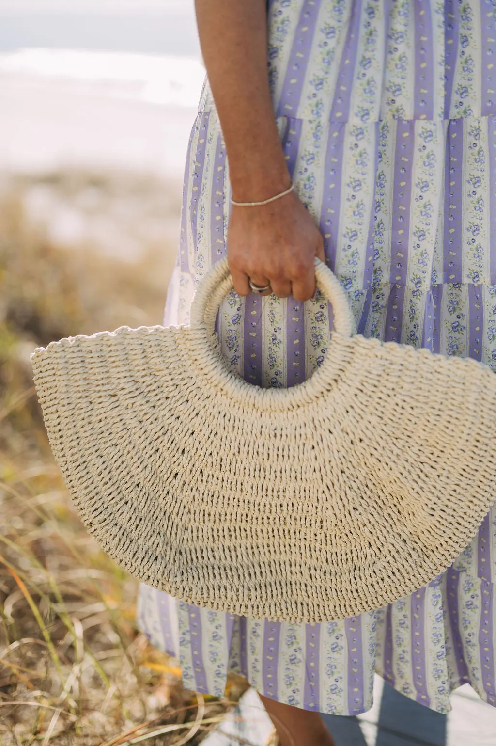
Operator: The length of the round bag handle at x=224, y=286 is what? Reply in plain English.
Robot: End to end, the round bag handle at x=224, y=286 spans about 0.150 m.
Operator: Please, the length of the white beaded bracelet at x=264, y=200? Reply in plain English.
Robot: The longest measurement of the white beaded bracelet at x=264, y=200 is around 0.056 m.
